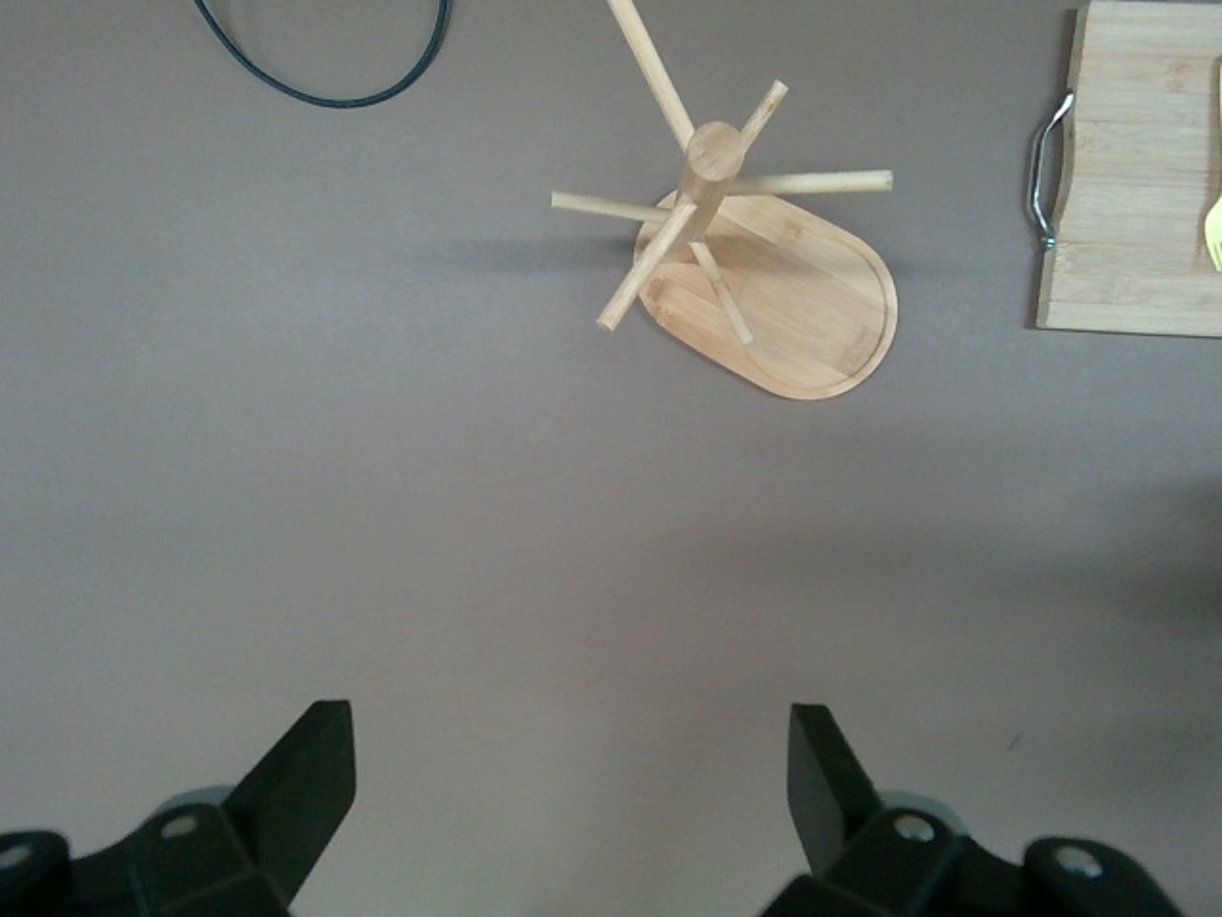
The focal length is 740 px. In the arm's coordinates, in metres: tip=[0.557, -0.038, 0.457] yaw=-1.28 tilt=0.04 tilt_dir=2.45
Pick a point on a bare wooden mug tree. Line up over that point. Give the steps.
Bare wooden mug tree: at (715, 148)
Spot straight below the gripper: (622, 480)
Offset right in the image: about 0.048 m
Offset up in the image: about 0.178 m
Image right, in the arm's axes = (cos(yaw), sin(yaw)) = (cos(-1.28), sin(-1.28)) = (0.287, -0.958)
Image up, in the arm's axes = (-sin(yaw), cos(yaw)) = (0.958, 0.287)
Move = offset right * image right + offset up * image up = 0.048 * (0.287, -0.958) + 0.178 * (0.958, 0.287) = (0.184, 0.005) m
Target = tip + move = (0.557, -0.038) + (0.184, 0.005) = (0.741, -0.033) m
Length of the move = sqrt(0.184^2 + 0.005^2) = 0.184 m
Lined up before the move (within 0.02 m)? 0.184 >= 0.02, so no
